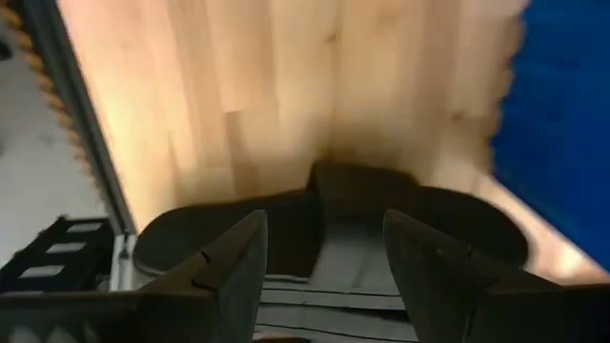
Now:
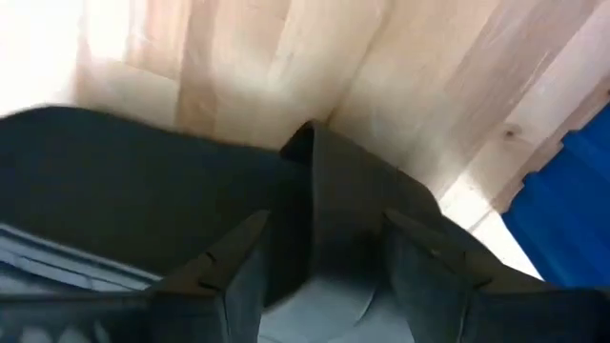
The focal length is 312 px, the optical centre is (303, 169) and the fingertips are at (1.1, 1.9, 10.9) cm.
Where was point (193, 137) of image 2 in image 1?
[248, 200]
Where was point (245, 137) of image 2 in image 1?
[281, 187]
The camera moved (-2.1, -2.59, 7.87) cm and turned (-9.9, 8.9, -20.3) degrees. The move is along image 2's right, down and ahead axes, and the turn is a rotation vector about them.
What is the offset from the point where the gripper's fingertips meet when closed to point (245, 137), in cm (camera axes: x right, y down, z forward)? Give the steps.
Match in image 1: (281, 187)
Lens distortion: small
Without the rotation = (281, 187) rotated by (9.9, -8.9, 20.3) degrees = (236, 116)
Shift in y = 116 - 137 = -21 px
Pixels from centre = 116 - 169 = -53 px
Depth = (focal length × move down - pixels from centre × move ahead) / shift = (312 × (-2.59) - (-53) × 7.87) / (-21) = (-808.08 - (-417.11)) / (-21) = -390.97 / (-21) = 18.6 cm
Right of the camera = (x - centre x) × depth / focal length = (245 - 303) × 18.6 / 312 = -3.5 cm
Down from the camera = (y - centre y) × depth / focal length = (137 - 169) × 18.6 / 312 = -1.9 cm
Offset = (right, down, depth) - fingertips = (-3.5, -1.9, 18.6) - (1.1, 1.9, 10.9) = (-4.6, -3.8, 7.7) cm
Between the fingers? no
